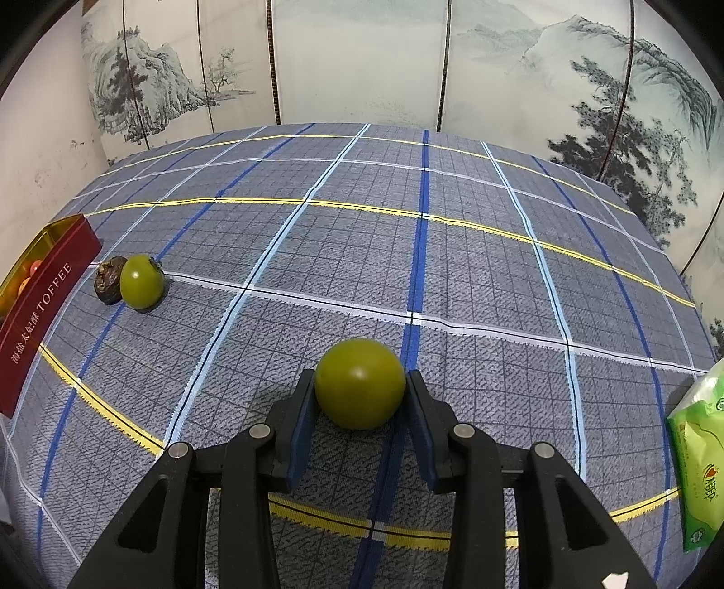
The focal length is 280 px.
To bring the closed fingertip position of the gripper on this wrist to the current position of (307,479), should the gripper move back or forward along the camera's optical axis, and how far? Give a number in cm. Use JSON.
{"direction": "back", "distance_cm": 3.1}

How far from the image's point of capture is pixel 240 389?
124 millimetres

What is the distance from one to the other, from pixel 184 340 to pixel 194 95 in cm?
129.9

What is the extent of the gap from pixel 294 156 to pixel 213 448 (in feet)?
1.116

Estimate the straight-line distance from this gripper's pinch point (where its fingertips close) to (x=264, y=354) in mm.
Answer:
52

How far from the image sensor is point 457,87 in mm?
536

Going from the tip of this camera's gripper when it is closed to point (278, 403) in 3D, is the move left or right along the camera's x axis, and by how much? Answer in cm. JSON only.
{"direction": "left", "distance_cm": 3.0}

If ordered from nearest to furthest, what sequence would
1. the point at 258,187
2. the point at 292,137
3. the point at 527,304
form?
the point at 527,304 < the point at 258,187 < the point at 292,137

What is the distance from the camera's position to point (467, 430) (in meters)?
0.073

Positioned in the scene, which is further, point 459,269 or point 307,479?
point 459,269

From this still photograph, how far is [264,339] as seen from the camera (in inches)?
5.62

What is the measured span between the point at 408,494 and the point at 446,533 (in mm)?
25

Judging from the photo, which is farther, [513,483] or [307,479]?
[307,479]

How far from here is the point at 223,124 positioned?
86.0 cm

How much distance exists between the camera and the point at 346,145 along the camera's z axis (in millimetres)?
338

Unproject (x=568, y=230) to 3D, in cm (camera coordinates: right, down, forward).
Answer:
(22.0, -8.1, 22.4)

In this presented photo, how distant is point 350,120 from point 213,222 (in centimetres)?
68.1

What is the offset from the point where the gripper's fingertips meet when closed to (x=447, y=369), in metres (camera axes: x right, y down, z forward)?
(0.043, -0.005, 0.002)

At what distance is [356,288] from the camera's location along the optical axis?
0.543ft

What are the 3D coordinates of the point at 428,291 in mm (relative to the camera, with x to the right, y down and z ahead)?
(42, -10, 164)

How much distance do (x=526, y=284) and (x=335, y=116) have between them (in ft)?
2.554

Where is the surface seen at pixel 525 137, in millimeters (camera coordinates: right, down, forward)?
(451, -461, 548)

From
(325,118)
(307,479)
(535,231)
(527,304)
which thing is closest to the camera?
(307,479)

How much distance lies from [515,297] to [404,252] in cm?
8.2

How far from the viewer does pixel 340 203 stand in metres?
0.230

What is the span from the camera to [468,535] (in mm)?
39
